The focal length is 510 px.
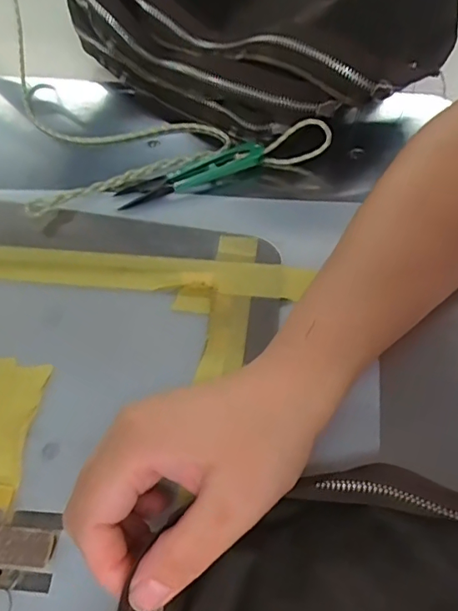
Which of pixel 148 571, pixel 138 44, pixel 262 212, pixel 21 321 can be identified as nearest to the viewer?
pixel 148 571

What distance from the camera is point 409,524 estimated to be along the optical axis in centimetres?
22.3

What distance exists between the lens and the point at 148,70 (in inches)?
16.49

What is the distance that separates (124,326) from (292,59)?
206 millimetres

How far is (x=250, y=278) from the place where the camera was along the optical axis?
311 millimetres

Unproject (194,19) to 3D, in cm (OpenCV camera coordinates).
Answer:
(-2.6, -22.1, 41.3)

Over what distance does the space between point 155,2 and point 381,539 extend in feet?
1.336

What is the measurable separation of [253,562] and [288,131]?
266 mm

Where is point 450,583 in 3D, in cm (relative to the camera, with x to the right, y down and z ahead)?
(9.6, 12.1, 21.1)

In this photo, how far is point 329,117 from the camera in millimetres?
361

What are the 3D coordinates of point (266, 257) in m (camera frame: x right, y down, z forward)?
(0.024, -0.029, 0.322)

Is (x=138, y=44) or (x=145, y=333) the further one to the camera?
(x=138, y=44)

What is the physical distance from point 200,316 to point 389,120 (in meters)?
0.221

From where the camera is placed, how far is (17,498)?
24.7cm

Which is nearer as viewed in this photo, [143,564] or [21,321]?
[143,564]

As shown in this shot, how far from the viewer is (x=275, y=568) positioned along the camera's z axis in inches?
7.84

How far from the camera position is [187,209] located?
34.9 cm

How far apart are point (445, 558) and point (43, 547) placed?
18.1 cm

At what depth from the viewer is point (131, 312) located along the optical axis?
30.2 centimetres

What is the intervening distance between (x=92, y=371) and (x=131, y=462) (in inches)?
4.15

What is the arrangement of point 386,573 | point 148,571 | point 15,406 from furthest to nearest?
point 15,406
point 386,573
point 148,571

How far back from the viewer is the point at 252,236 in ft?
1.091

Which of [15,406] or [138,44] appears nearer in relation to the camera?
[15,406]
